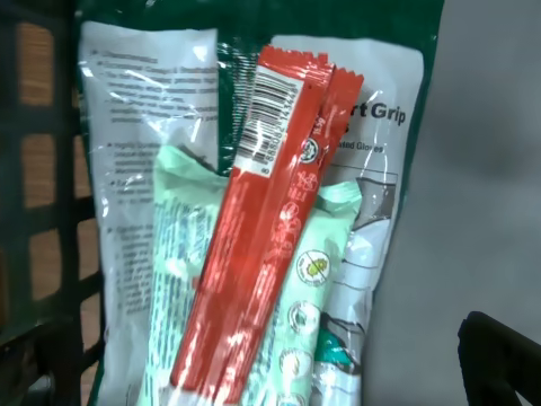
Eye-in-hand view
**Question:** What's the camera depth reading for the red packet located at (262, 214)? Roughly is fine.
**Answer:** 12 centimeters

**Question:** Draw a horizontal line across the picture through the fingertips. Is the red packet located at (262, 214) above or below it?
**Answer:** above

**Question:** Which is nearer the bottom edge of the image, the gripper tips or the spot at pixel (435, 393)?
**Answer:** the spot at pixel (435, 393)

